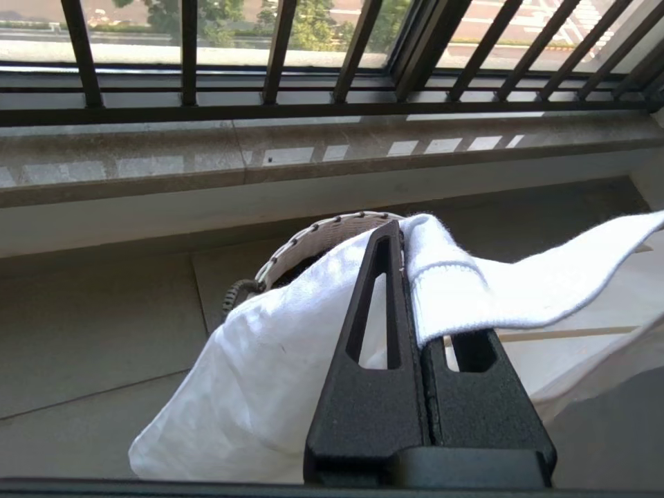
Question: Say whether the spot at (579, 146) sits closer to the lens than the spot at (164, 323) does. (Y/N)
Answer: N

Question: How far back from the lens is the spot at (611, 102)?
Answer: 1067 mm

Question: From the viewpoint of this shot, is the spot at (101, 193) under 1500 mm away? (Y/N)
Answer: Y

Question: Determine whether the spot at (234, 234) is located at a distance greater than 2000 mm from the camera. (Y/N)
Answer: N

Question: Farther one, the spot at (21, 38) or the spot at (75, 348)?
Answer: The spot at (75, 348)

